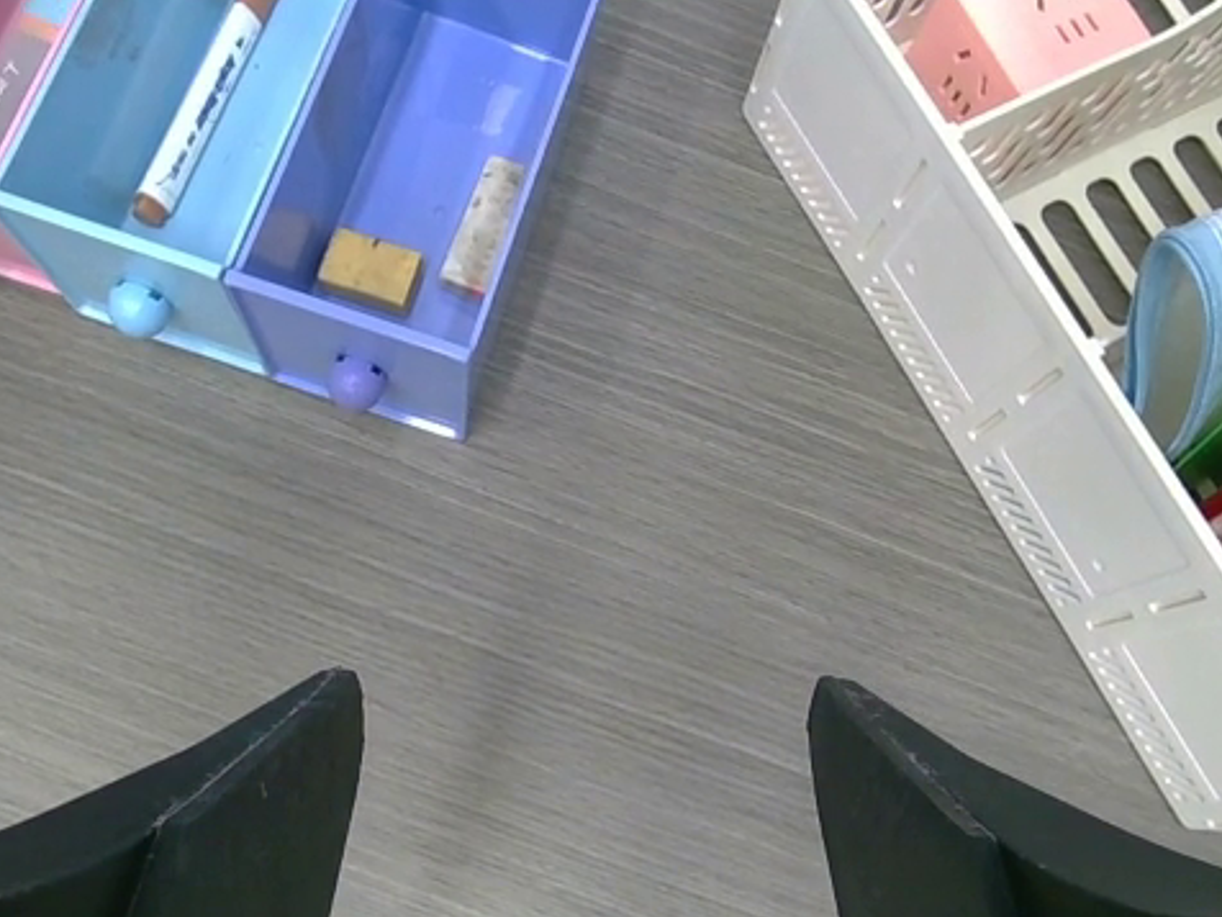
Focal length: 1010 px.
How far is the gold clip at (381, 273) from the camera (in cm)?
36.1
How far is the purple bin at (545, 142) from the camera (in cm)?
31.2
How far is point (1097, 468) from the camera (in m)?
0.316
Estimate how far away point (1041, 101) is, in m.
0.321
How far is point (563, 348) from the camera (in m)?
0.379
